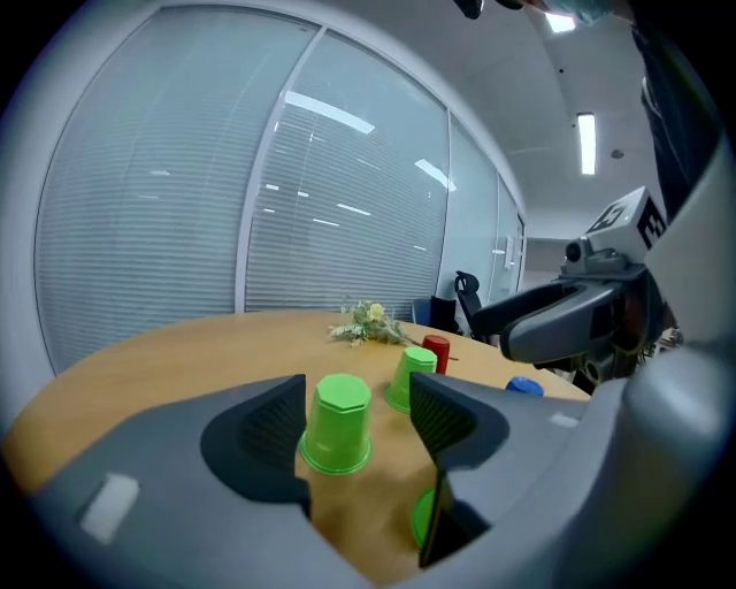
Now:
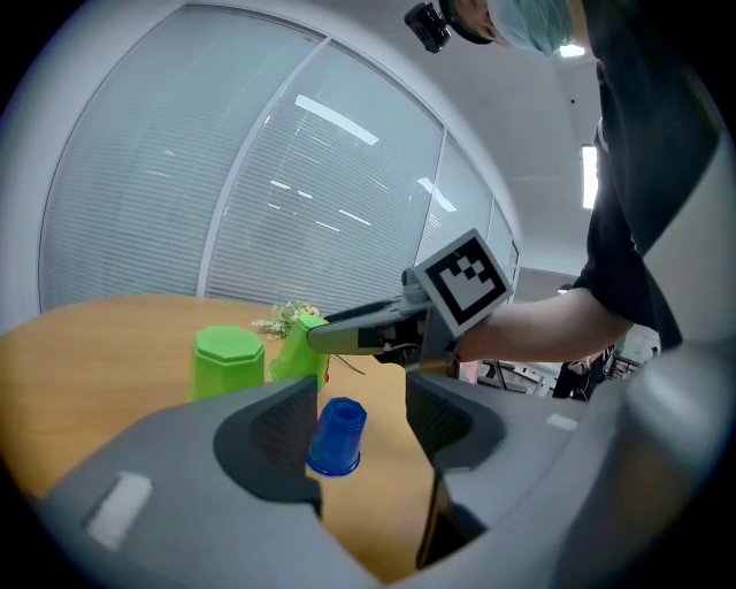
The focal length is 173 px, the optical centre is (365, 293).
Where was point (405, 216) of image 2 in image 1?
[429, 201]
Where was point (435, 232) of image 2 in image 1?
[455, 214]
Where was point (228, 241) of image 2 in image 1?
[262, 246]
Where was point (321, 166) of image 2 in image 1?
[347, 156]
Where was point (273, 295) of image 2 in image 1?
[318, 298]
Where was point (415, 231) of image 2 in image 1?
[439, 215]
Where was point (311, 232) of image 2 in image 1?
[348, 227]
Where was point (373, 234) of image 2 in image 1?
[404, 222]
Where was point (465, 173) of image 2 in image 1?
[471, 152]
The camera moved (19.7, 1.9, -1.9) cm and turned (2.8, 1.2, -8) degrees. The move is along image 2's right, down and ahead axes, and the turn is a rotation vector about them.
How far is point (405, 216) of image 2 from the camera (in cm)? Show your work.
Match in image 1: (429, 201)
Lens distortion: too large to triangulate
Estimated depth: about 101.4 cm
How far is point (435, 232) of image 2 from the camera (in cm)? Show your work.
Match in image 1: (455, 214)
Lens distortion: too large to triangulate
Estimated depth: about 118.6 cm
